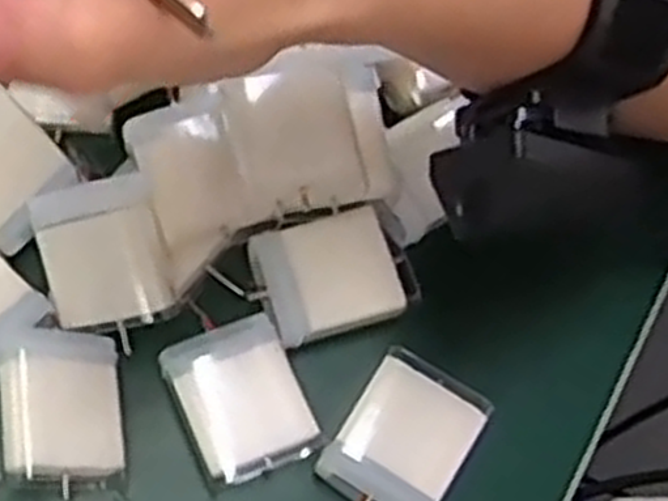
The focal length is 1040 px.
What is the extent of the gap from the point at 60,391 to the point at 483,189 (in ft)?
0.485

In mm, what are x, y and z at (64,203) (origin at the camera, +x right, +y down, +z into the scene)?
(-92, -16, 351)

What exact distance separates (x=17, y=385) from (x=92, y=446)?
32 mm

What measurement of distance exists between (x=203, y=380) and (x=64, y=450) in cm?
5.3

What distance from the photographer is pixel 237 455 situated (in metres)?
0.347

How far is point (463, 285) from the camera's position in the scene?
399 millimetres

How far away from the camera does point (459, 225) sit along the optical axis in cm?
32.4

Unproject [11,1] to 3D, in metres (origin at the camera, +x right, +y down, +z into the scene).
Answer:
(-0.058, -0.045, 0.185)

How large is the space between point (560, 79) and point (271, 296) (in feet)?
0.391

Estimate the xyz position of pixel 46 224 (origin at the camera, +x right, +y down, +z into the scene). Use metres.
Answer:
(-0.099, -0.009, 0.350)

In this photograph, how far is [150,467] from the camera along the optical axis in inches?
13.96

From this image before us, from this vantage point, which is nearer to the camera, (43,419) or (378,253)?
(43,419)

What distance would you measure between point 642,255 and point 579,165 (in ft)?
0.301

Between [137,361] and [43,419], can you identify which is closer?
[43,419]

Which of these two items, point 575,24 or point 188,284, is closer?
point 575,24

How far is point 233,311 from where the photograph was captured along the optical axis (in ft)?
1.226

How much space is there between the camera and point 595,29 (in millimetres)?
310

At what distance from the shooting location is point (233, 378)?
0.354 meters

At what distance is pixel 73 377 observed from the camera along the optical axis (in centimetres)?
34.0

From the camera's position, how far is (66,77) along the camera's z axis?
7.58 inches
